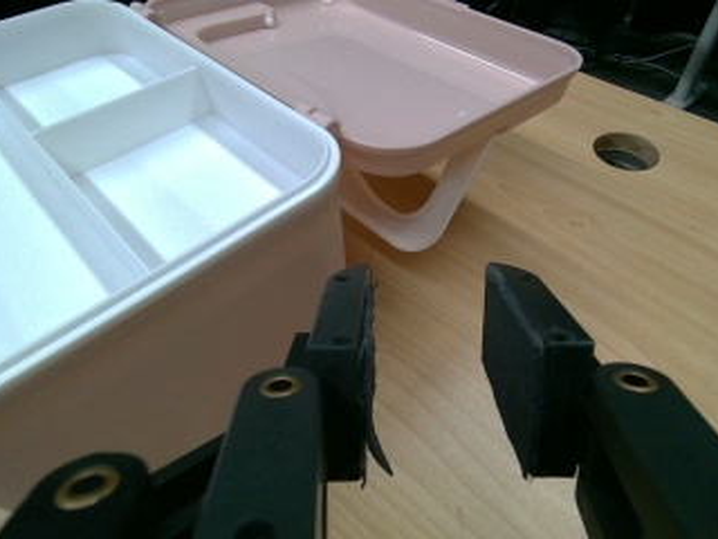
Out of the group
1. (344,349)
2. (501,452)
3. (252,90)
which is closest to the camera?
(344,349)

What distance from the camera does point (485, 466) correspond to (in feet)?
0.743

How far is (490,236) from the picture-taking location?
12.57 inches

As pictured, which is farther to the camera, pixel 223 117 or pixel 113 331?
pixel 223 117

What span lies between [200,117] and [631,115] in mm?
351

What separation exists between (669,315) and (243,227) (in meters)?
0.248

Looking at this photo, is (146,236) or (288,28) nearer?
(146,236)

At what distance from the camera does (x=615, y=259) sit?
11.77 inches

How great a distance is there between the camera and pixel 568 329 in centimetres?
7.1

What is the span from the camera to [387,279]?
30.3 centimetres

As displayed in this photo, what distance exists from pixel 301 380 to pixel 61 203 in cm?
16.8

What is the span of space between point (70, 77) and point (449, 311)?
244mm

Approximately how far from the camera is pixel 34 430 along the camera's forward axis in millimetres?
140

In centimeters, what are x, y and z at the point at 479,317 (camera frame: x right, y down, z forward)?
(7.0, 2.8, 28.0)

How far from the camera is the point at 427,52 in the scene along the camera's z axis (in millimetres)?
317

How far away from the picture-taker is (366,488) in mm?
226

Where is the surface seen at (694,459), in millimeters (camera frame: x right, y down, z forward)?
(37, 21, 51)

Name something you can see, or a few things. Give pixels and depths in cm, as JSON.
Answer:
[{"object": "box wall", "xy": [194, 326], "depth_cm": 16.0}, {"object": "white carry handle", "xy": [425, 221], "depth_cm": 27.7}, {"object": "lid", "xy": [387, 77], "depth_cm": 30.0}]
